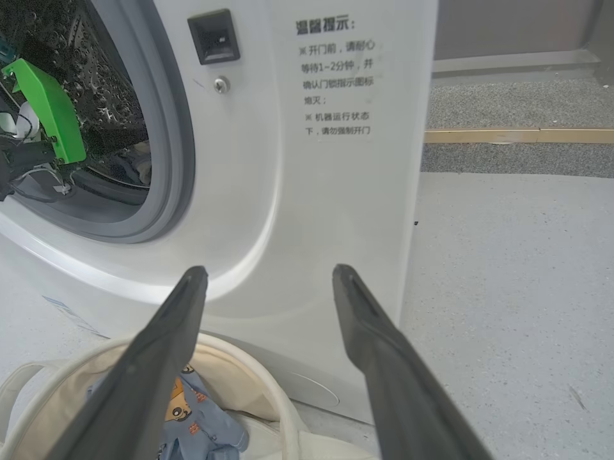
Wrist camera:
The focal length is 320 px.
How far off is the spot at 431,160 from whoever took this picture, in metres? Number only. 0.832
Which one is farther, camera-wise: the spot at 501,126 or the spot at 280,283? spot at 501,126
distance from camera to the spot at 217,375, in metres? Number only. 0.353
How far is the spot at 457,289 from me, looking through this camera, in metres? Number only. 0.606
